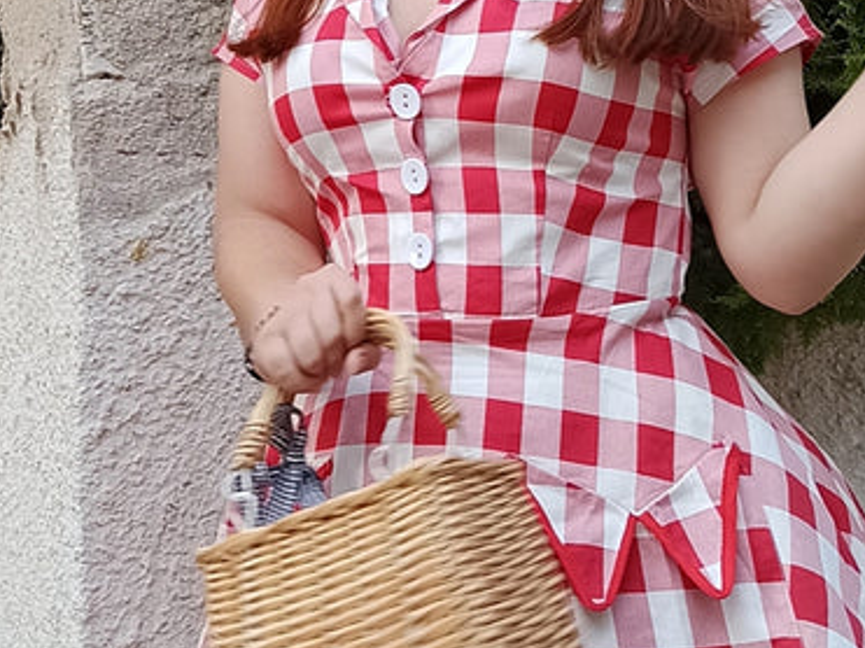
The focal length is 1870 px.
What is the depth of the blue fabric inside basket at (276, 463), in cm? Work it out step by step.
Endpoints: (276, 404), (276, 522)
True size ≈ 10.5 cm
Apparent size = 522 − 404 = 118 px
Distance from the camera = focal length × true size ÷ apparent size = 1870 × 10.5 ÷ 118 = 166.4 cm
